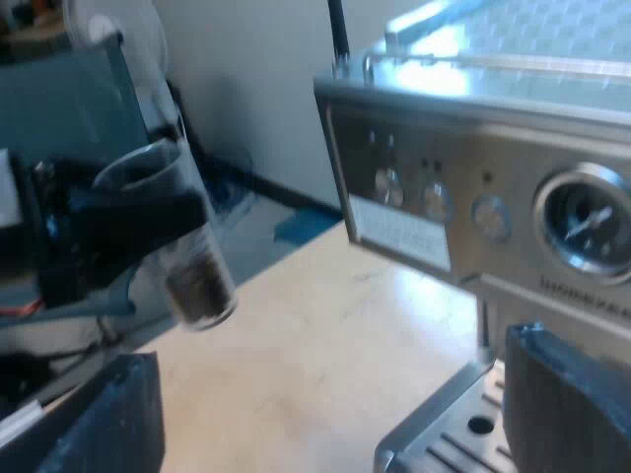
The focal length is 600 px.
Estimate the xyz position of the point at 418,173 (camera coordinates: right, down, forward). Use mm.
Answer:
(42, -33, 266)

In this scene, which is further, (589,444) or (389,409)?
(389,409)

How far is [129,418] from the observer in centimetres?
9.3

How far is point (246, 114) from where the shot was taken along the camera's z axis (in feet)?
7.76

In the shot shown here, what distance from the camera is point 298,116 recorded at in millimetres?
2084

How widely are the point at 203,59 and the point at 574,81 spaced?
7.716 feet

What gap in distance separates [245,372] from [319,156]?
1.56m

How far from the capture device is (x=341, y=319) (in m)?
0.66

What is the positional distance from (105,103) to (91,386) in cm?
146.5

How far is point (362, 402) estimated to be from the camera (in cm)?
55.6

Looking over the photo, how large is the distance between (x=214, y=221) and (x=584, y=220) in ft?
8.03

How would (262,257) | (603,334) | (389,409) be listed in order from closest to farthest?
1. (603,334)
2. (389,409)
3. (262,257)

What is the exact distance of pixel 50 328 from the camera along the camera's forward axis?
6.149 ft

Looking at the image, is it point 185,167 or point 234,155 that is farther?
point 234,155

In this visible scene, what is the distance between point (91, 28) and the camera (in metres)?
1.57

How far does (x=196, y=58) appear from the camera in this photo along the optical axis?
243.2cm

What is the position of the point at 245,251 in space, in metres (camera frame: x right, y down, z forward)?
(-0.310, 0.017, 2.379)
